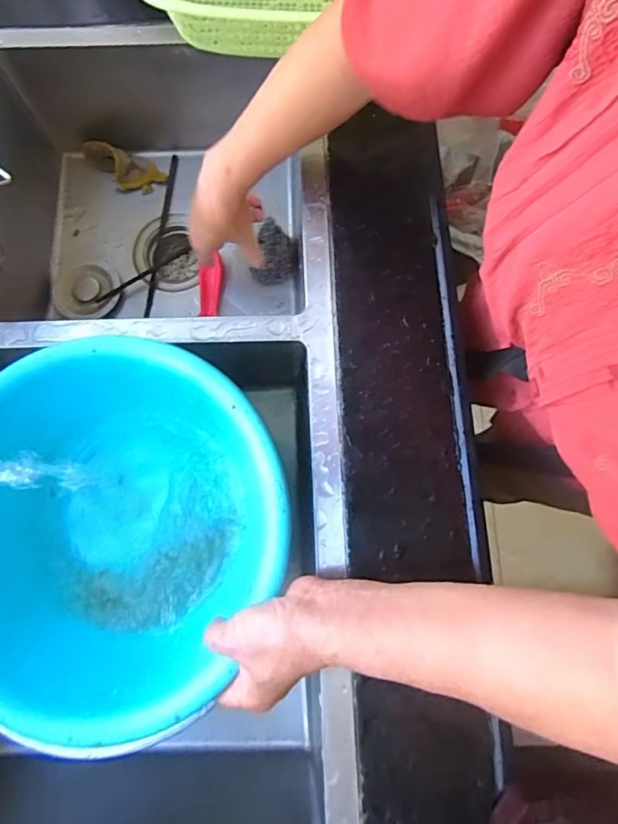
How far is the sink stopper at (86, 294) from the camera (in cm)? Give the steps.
Opposite edges: (52, 298), (117, 298)
Physical span ≈ 8.2 cm
Apparent span = 117 − 52 = 65 px
Focal length ≈ 510 px
Depth = focal length × physical span / apparent span = 510 × 8.2 / 65 = 64.3 cm
